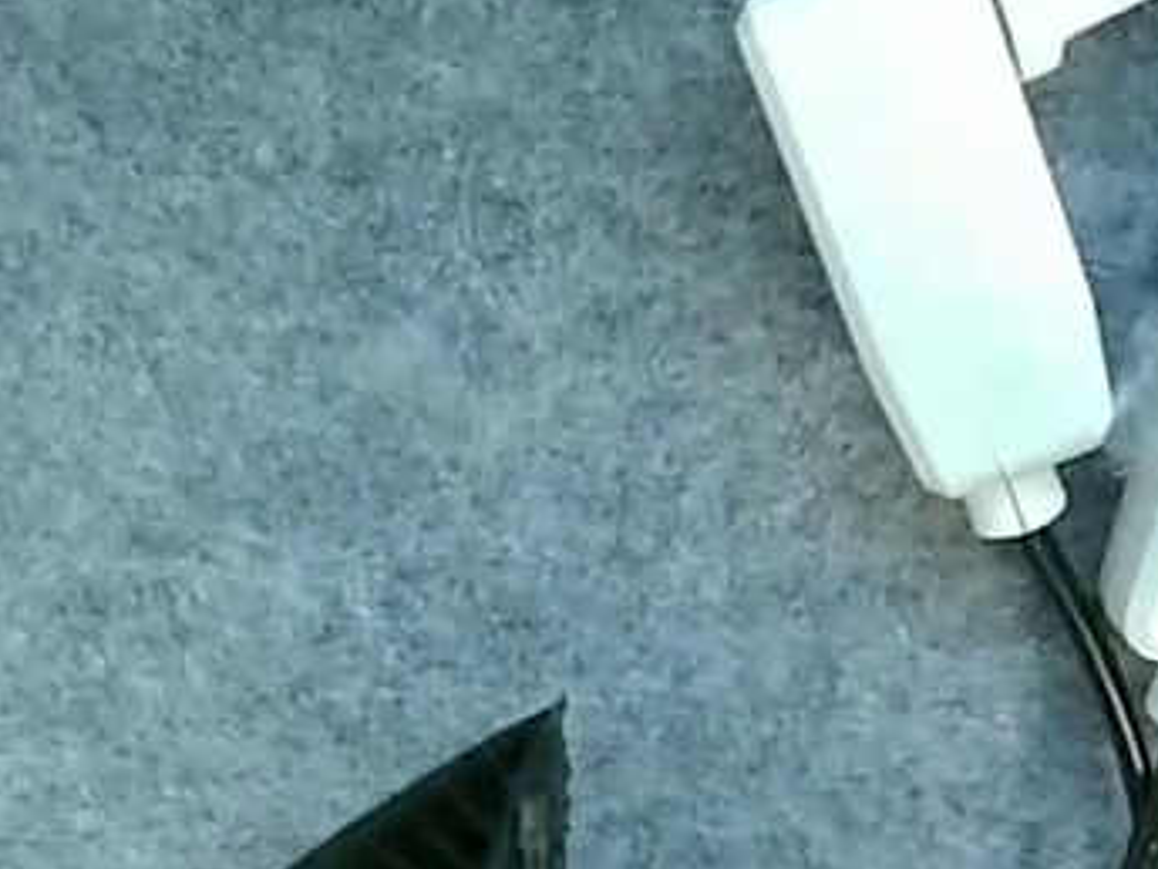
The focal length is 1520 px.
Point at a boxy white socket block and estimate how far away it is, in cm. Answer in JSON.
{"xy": [880, 48], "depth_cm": 14.2}
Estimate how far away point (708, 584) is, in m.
0.18
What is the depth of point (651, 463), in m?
0.18
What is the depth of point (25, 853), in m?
0.21
